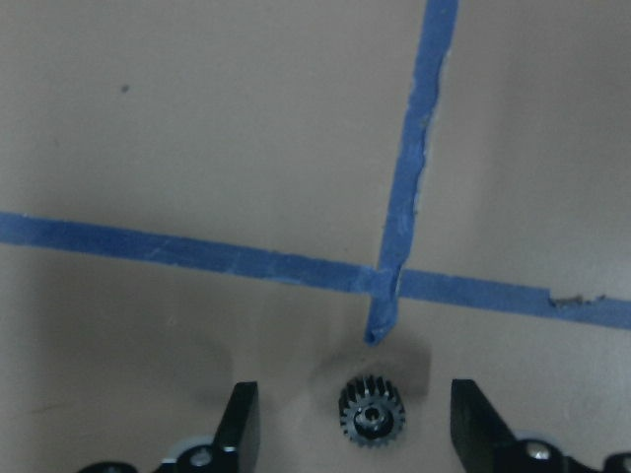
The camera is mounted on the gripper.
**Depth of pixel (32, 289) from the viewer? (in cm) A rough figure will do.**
15cm

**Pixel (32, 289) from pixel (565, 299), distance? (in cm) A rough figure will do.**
18cm

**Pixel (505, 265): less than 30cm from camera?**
yes

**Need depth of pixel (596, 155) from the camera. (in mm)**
148mm

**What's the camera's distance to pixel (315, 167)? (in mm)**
148mm

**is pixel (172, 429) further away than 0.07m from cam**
yes

